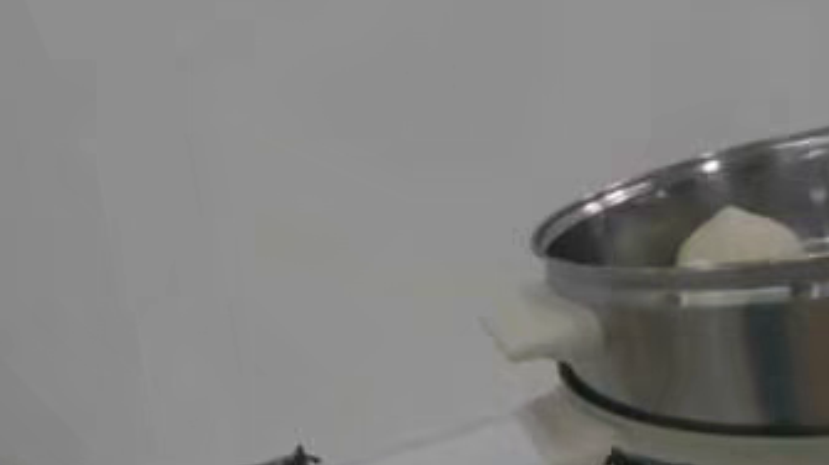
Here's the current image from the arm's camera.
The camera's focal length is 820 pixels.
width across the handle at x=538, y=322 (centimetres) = 4.3
